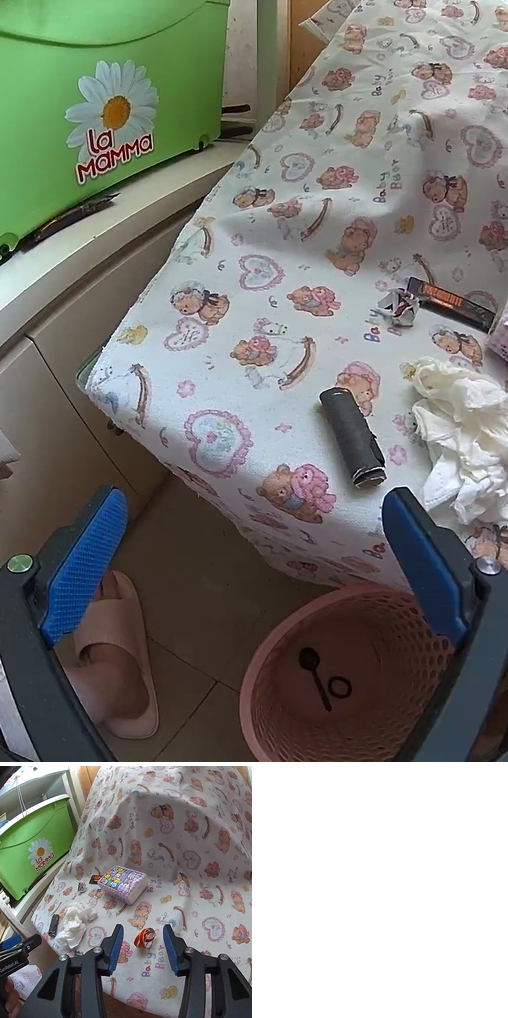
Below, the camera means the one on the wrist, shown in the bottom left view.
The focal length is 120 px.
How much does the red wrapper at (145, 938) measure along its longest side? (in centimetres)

About 2.6 cm, I think.

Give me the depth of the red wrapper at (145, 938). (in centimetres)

Around 12.7 cm.

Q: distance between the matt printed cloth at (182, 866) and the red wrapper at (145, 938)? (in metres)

Just about 0.138 m.

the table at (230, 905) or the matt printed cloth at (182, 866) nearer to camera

The nearer one is the table.

